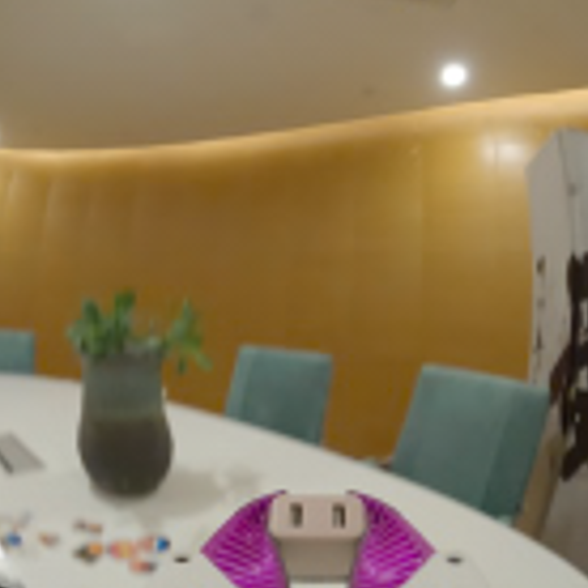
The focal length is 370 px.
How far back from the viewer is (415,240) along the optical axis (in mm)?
2499

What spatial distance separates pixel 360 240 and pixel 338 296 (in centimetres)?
44.8

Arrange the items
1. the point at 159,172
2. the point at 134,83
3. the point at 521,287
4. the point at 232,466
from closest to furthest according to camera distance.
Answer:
the point at 232,466, the point at 521,287, the point at 134,83, the point at 159,172

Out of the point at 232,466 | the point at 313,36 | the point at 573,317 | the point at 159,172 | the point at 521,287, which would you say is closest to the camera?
the point at 232,466

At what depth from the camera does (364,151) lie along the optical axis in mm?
2785

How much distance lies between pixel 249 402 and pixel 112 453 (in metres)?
1.073

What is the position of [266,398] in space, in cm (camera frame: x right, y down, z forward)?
(-12.2, 44.3, 155.4)

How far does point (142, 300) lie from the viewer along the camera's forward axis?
318.5 centimetres

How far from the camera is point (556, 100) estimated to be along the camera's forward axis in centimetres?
185.8

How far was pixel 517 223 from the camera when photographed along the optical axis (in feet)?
6.651

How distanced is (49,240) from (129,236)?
85.5 cm

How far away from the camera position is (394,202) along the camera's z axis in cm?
261.6

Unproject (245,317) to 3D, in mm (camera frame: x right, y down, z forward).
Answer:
(-414, 189, 3127)

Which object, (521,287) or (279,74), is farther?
(279,74)

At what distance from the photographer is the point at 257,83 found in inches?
90.40

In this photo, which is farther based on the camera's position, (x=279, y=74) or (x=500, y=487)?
(x=279, y=74)

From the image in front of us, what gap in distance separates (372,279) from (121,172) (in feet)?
8.476

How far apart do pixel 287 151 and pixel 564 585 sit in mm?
3334

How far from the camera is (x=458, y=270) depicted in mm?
2284

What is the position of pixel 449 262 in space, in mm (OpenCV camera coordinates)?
(1022, -238, 2329)

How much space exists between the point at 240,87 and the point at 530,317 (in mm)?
2441

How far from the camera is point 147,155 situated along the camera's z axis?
3.311 meters

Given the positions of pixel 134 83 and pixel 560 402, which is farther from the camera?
pixel 134 83
